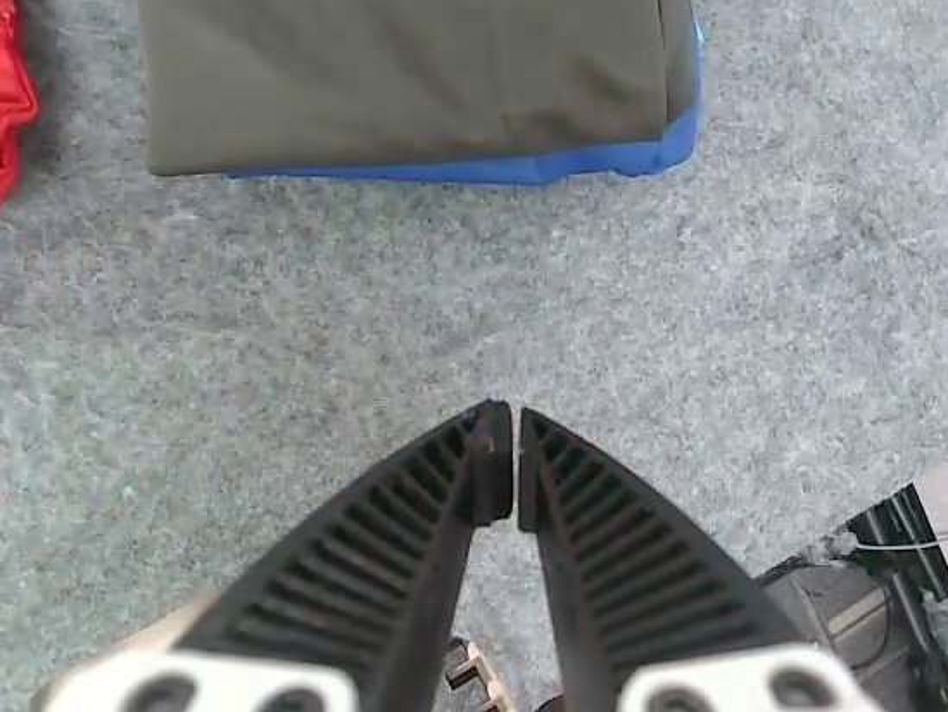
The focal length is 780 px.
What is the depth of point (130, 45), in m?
0.244
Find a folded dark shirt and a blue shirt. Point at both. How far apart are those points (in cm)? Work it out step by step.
Folded dark shirt: at (406, 14), depth ≈ 21.1 cm
Blue shirt: at (520, 163), depth ≈ 24.0 cm
Difference in the image plane ≈ 4.6 cm
Depth difference = 24.0 - 21.1 = 2.9 cm
Straight-line distance = √(difference in the image plane² + depth difference²) = √(4.6² + 2.9²) = 5.4 cm
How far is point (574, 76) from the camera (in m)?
0.212
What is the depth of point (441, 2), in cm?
21.1
